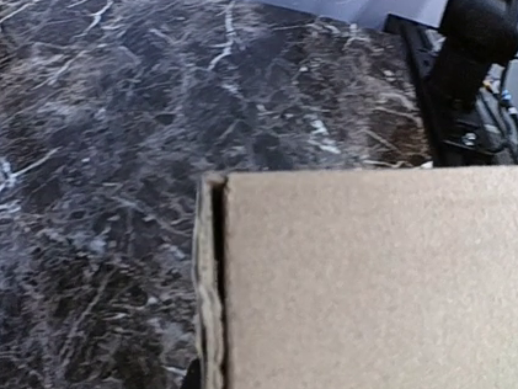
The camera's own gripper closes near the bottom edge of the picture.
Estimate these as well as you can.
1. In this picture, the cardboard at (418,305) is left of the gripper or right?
right
